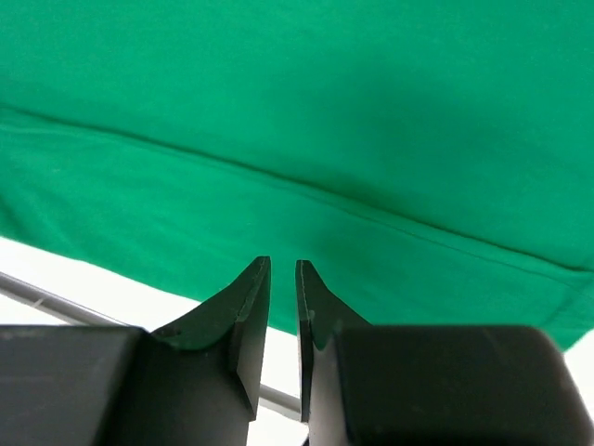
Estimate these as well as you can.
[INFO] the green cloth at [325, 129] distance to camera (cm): 18.7
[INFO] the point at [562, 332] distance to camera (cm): 20.5
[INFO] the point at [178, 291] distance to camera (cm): 27.6
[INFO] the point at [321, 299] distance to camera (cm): 9.9
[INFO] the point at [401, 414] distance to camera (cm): 3.0
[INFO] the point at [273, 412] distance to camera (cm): 32.3
